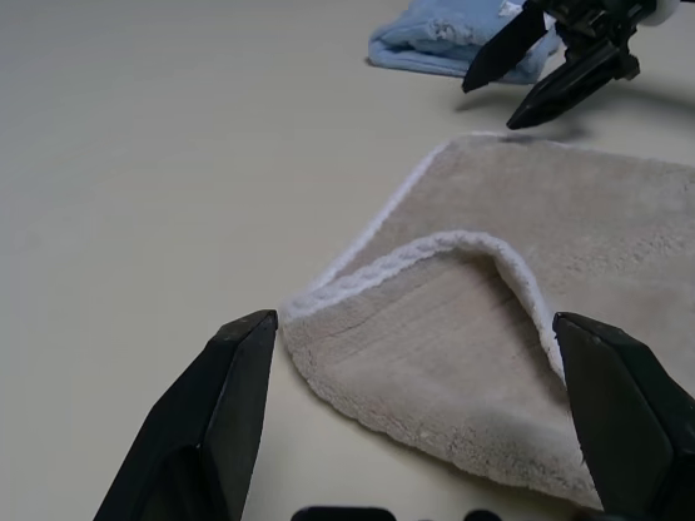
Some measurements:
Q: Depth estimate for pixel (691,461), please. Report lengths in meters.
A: around 0.068 meters
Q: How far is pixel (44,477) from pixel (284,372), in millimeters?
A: around 97 millimeters
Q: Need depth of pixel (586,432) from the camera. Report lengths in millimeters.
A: around 98 millimeters
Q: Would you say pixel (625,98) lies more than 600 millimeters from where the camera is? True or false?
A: false
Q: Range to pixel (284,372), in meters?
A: around 0.216 meters
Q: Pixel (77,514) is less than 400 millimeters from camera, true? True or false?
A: true
